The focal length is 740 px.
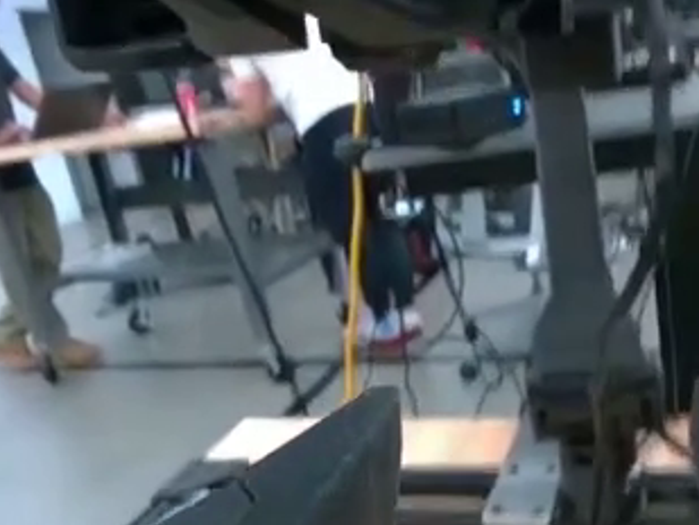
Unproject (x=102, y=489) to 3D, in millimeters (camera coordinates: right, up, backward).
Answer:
(-716, -677, -2319)

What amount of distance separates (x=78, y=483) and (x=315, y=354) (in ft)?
3.01

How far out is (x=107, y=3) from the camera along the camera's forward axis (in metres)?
0.21

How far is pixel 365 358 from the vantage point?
2818mm

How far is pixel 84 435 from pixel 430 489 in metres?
2.38

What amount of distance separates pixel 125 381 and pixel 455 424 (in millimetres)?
2660

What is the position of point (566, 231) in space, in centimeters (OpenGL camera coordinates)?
(14.7, 2.1, -48.3)

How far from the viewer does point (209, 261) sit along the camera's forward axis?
3235 millimetres

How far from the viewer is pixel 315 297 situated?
11.705 feet

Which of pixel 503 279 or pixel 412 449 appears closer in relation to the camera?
pixel 412 449

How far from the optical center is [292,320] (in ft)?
10.88

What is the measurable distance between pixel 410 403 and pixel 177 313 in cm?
180.0

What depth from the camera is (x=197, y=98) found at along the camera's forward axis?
2.88m

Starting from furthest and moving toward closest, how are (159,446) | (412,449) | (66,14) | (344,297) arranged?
(344,297)
(159,446)
(412,449)
(66,14)

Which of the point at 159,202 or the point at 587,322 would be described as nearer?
the point at 587,322

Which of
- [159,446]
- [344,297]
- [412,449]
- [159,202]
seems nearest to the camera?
[412,449]

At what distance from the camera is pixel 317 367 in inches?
110.11

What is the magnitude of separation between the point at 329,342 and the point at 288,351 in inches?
6.36

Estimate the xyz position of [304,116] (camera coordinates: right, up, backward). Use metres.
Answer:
(-0.147, 0.515, -2.690)

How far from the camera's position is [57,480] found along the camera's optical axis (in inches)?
95.72

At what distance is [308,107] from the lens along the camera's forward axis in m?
2.67

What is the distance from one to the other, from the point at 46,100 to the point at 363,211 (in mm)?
2331

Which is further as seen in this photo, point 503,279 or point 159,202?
point 159,202
